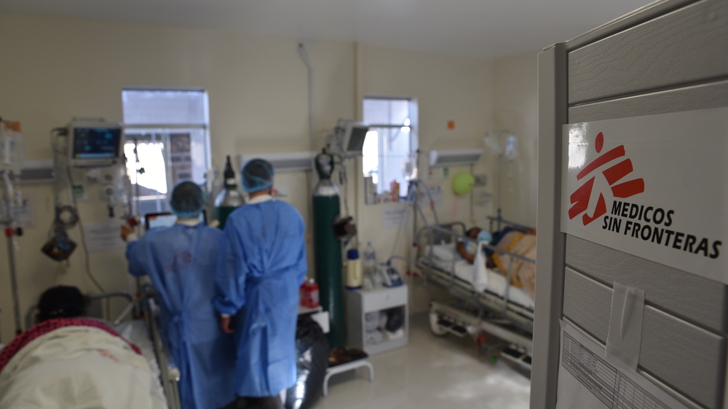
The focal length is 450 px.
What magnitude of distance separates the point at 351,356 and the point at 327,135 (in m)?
2.03

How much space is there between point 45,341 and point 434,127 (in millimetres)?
3975

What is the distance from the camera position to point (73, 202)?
3416 mm

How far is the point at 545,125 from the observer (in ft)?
2.80

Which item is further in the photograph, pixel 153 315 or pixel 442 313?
pixel 442 313

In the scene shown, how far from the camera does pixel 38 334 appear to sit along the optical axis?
7.76ft

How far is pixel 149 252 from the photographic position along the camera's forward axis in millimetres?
2932

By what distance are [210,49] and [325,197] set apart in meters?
1.60

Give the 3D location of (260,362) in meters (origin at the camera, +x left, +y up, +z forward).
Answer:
(0.70, -1.06, 2.99)

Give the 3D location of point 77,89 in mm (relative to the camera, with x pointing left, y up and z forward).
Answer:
(2160, 867, 3357)

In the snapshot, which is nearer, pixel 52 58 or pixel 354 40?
pixel 52 58

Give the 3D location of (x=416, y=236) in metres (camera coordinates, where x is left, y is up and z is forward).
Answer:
(-0.58, -0.35, 4.93)

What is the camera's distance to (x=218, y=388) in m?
3.17

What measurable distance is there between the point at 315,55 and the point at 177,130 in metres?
1.43

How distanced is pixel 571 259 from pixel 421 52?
438cm

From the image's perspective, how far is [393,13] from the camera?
134 inches

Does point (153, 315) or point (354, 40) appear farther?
point (354, 40)

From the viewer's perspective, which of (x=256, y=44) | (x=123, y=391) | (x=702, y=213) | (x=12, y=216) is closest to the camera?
(x=702, y=213)

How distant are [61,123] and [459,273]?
3.53 metres

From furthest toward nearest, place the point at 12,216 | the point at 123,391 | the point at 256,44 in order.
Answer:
the point at 256,44 → the point at 12,216 → the point at 123,391

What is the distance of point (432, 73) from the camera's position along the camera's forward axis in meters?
4.92

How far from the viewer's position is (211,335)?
309 cm

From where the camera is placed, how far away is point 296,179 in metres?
4.27
